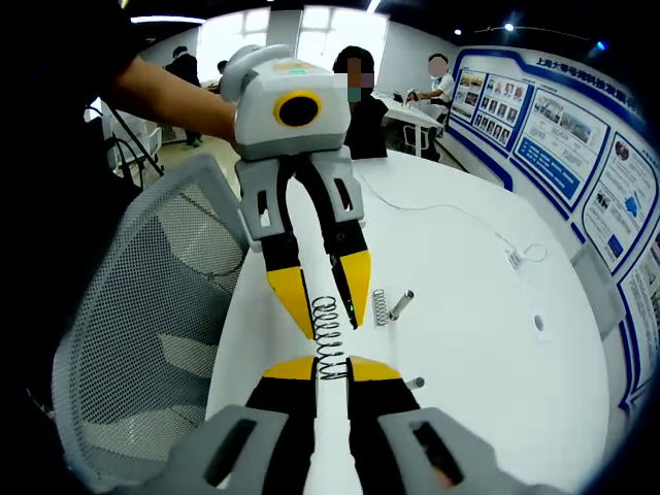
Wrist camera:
Input: Can you see the thin metal pin?
Output: yep
Input: what is distance of the spot at [495, 165] to the camera
Measure in cm.
Output: 222 centimeters
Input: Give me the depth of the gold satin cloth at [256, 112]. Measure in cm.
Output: This photo doesn't show any gold satin cloth.
